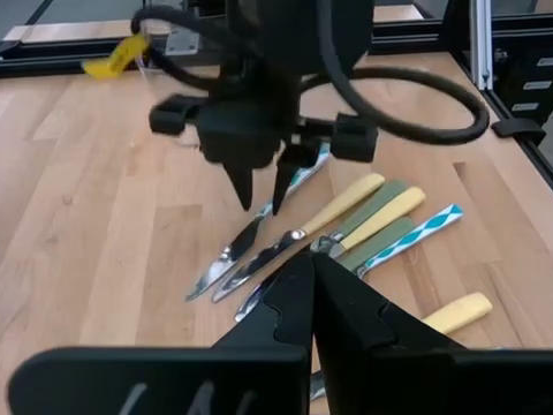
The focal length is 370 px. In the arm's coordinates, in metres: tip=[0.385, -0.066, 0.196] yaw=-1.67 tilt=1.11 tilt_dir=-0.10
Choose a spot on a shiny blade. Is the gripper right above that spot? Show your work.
Shiny blade: pixel (292, 236)
Where the gripper would land: below the image
Gap right in the image ≈ 0.003 m
Gap up in the image ≈ 0.170 m
Image right, in the arm's axes = (cos(yaw), sin(yaw)) = (cos(-1.67), sin(-1.67)) = (-0.099, -0.995)
Image up, in the arm's axes = (-sin(yaw), cos(yaw)) = (0.995, -0.099)
Move = gap right × image right + gap up × image up = 0.003 × (-0.099, -0.995) + 0.170 × (0.995, -0.099) = (0.169, -0.020) m
Goal = tip + move = (0.385, -0.066) + (0.169, -0.020) = (0.554, -0.086) m
Length of the move = √(0.169² + (-0.020)²) = 0.170 m
Lined up (within 0.02 m)? 0.170 ≥ 0.02, so no
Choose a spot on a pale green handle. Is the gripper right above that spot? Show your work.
Pale green handle: pixel (402, 226)
Where the gripper would land: below the image
Gap right in the image ≈ 0.110 m
Gap up in the image ≈ 0.176 m
Image right, in the arm's axes = (cos(yaw), sin(yaw)) = (cos(-1.67), sin(-1.67)) = (-0.099, -0.995)
Image up, in the arm's axes = (-sin(yaw), cos(yaw)) = (0.995, -0.099)
Move = gap right × image right + gap up × image up = 0.110 × (-0.099, -0.995) + 0.176 × (0.995, -0.099) = (0.164, -0.127) m
Goal = tip + move = (0.385, -0.066) + (0.164, -0.127) = (0.549, -0.193) m
Length of the move = √(0.164² + (-0.127)²) = 0.207 m
Lined up (within 0.02 m)? 0.207 ≥ 0.02, so no
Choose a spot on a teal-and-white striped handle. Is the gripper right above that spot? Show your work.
Teal-and-white striped handle: pixel (451, 213)
Where the gripper would land: below the image
Gap right in the image ≈ 0.159 m
Gap up in the image ≈ 0.187 m
Image right, in the arm's axes = (cos(yaw), sin(yaw)) = (cos(-1.67), sin(-1.67)) = (-0.099, -0.995)
Image up, in the arm's axes = (-sin(yaw), cos(yaw)) = (0.995, -0.099)
Move = gap right × image right + gap up × image up = 0.159 × (-0.099, -0.995) + 0.187 × (0.995, -0.099) = (0.170, -0.177) m
Goal = tip + move = (0.385, -0.066) + (0.170, -0.177) = (0.555, -0.243) m
Length of the move = √(0.170² + (-0.177)²) = 0.245 m
Lined up (within 0.02 m)? 0.245 ≥ 0.02, so no
